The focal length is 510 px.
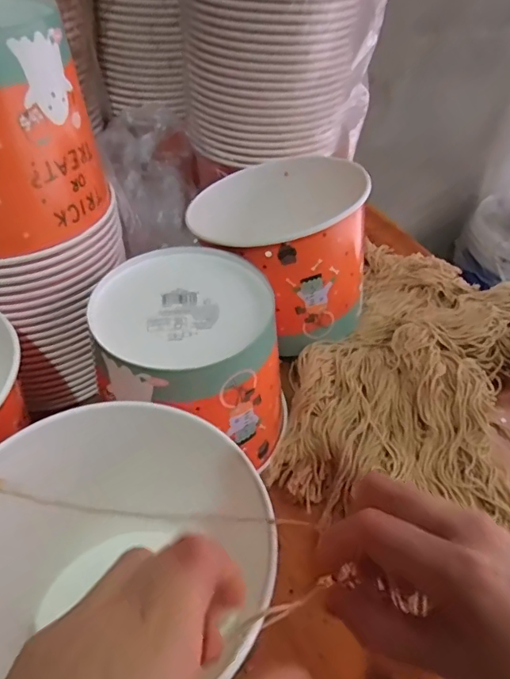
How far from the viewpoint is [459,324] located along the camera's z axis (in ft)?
1.58

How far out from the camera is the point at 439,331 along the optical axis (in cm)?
47.9

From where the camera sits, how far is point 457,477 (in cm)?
39.1

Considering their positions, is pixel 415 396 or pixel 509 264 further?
pixel 509 264

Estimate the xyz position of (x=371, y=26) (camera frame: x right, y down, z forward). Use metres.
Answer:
(0.106, -0.287, 0.469)

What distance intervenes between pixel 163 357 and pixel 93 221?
0.14 m

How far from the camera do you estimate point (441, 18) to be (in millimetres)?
1199

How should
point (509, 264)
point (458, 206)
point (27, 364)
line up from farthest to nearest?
point (458, 206) > point (509, 264) > point (27, 364)

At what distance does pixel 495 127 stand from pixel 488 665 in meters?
1.48

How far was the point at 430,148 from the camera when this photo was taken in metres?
1.44

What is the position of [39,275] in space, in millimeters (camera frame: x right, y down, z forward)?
(-161, -48, 383)

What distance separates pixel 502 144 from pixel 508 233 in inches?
12.59

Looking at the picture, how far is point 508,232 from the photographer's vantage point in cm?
127.4

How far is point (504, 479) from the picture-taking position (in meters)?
0.39

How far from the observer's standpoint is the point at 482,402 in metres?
0.43

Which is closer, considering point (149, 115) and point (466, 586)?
point (466, 586)

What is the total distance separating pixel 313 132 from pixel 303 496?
348 mm

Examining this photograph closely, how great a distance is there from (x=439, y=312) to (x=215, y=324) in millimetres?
247

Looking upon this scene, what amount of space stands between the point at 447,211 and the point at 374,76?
0.47 meters

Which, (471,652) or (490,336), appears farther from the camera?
(490,336)

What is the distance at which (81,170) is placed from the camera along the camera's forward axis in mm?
365

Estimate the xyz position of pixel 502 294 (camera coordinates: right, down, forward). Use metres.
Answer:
(0.256, -0.046, 0.529)

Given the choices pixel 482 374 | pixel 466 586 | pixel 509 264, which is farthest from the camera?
pixel 509 264
